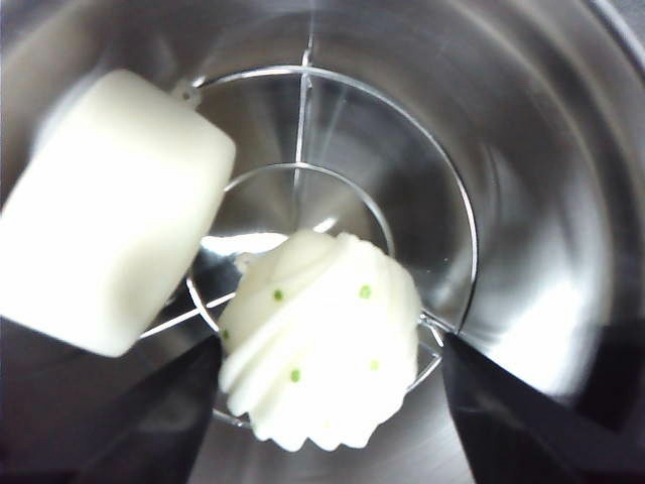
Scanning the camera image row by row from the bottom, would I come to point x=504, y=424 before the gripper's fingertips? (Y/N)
Y
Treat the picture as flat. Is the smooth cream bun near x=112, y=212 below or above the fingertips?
above
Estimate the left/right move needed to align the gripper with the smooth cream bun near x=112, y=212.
4.3 centimetres left
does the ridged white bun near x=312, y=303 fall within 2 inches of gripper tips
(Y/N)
Y
